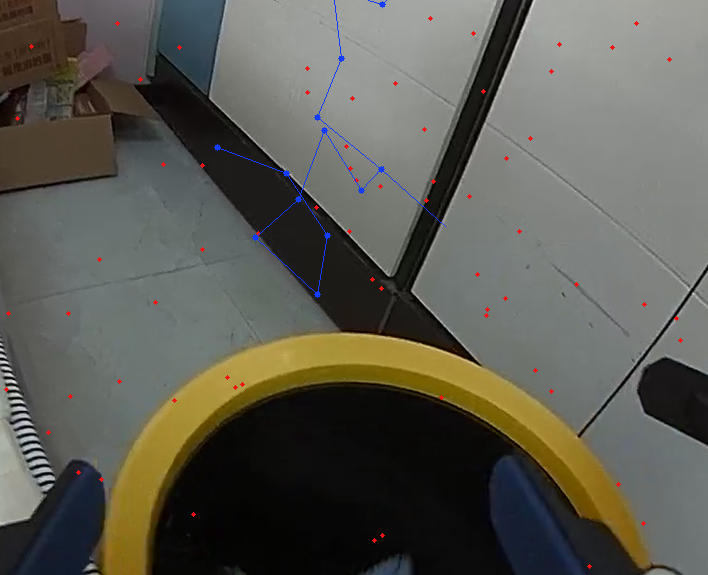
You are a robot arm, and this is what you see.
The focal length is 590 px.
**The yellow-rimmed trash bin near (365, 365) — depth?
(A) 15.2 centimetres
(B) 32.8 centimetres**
B

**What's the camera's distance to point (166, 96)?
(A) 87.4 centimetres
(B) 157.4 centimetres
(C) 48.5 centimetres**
B

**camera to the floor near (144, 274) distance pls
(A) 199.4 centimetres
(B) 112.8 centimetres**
B

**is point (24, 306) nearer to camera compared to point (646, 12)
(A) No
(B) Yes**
A

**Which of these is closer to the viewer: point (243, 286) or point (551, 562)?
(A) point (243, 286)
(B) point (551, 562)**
B

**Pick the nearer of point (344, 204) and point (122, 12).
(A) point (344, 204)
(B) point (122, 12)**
A

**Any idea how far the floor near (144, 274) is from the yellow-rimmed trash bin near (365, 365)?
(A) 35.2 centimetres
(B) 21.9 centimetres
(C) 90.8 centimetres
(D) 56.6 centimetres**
C

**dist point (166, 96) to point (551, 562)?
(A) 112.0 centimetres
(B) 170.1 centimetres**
B

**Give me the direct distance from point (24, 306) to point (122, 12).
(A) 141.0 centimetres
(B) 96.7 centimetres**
B

